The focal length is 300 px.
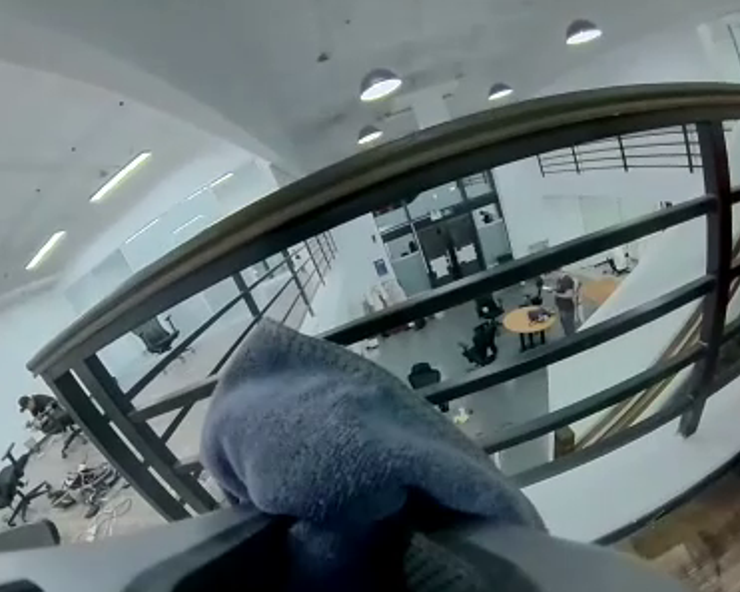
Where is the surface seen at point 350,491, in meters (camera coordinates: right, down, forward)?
(-0.004, 0.052, 0.070)

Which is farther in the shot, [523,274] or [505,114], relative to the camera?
[523,274]

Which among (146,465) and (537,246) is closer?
(146,465)

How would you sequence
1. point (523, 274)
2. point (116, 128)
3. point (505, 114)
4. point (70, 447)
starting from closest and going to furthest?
point (505, 114), point (523, 274), point (70, 447), point (116, 128)

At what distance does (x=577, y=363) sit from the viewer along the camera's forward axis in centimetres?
245.9

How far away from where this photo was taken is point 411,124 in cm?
718.2

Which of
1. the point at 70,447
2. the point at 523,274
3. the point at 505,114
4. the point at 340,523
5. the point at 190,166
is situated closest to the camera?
the point at 340,523

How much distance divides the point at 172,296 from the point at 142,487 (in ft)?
2.09

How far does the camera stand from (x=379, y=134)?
6436 mm

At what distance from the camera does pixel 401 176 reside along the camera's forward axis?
1.384ft

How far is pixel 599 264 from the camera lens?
822.9 cm

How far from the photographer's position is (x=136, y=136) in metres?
4.01

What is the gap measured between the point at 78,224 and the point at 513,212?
10.83 meters

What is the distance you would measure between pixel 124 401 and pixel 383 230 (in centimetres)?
865.8

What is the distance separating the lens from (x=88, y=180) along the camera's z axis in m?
4.11

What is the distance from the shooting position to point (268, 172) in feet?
15.88

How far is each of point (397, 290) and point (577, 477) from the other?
327.06 inches

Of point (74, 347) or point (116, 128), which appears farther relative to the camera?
point (116, 128)

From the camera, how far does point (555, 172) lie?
7.67 m

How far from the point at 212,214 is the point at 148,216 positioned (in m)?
1.38

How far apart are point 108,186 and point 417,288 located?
799.6cm

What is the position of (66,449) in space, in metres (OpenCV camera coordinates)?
(-4.112, 1.927, 2.539)

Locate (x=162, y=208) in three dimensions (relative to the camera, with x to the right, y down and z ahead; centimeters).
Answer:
(-380.8, -180.5, 493.0)
